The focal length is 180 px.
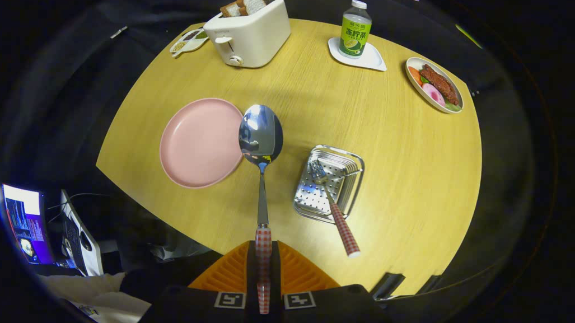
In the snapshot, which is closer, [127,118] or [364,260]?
[364,260]

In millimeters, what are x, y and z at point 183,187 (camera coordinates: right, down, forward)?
(-217, 61, 337)

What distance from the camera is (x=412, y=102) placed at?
1.084ft

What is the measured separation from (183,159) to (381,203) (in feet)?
1.319

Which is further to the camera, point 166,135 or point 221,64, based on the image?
point 221,64

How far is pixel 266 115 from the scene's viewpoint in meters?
0.163

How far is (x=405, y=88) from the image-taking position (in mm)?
340

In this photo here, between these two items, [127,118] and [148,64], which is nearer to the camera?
[127,118]

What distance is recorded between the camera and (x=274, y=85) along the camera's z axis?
1.205 feet

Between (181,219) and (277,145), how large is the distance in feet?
1.017

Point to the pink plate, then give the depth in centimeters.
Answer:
[200,143], 34.8 centimeters

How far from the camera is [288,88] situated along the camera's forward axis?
36.2 centimetres

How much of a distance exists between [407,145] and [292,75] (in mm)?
295

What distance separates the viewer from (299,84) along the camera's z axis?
362mm

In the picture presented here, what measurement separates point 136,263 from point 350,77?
113.6cm

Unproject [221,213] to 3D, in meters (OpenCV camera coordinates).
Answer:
(-0.123, 0.111, 0.319)

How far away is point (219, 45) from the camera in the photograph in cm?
29.2

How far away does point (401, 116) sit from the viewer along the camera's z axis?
1.066 ft
